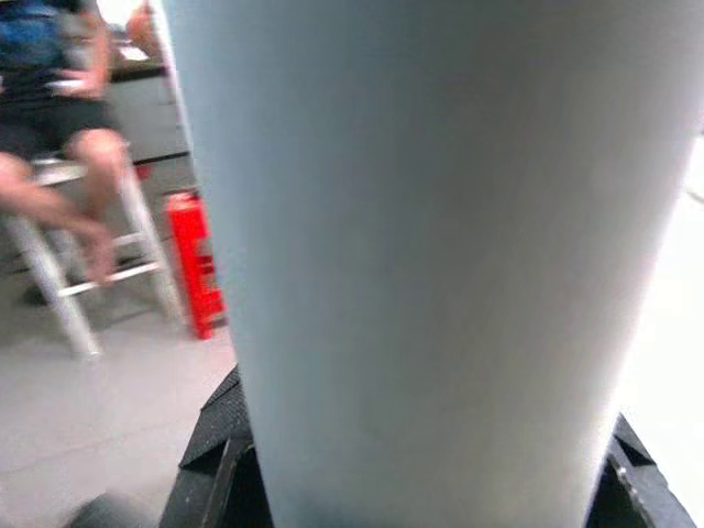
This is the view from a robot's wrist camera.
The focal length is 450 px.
Q: From the spot at pixel column 422, row 103, how far is the leg near column 418, row 265 in millimeters? Format: JSON
A: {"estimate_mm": 16}
Q: Of the leg near column 418, row 265 and the spot at pixel column 270, row 513, which lies nearer to the camera? Format: JSON
A: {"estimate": "leg near column 418, row 265"}
Q: Under 100 mm from the camera, the spot at pixel column 413, row 413? Format: JSON
A: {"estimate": true}
Q: The spot at pixel column 339, row 133 — depth in millimeters? Format: JSON
A: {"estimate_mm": 41}
